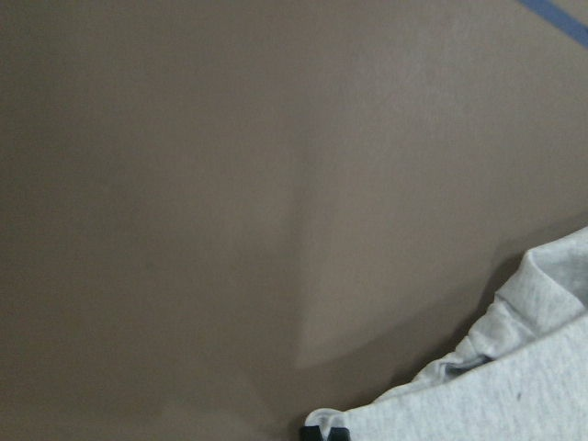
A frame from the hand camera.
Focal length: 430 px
**Question:** What's the depth of the point at (219,257) in this frame? No need to be exact.
**Answer:** 168mm

**Question:** Tell me the distance from the camera to the point at (494,39). No need to be exact.
**Answer:** 200mm

**Question:** Find the distance between the point at (375,318) and the camera. No need to be exact.
**Answer:** 185mm

**Question:** Please compute the straight-line distance between the point at (164,32) and the point at (264,425). No need to be exact.
**Answer:** 160mm

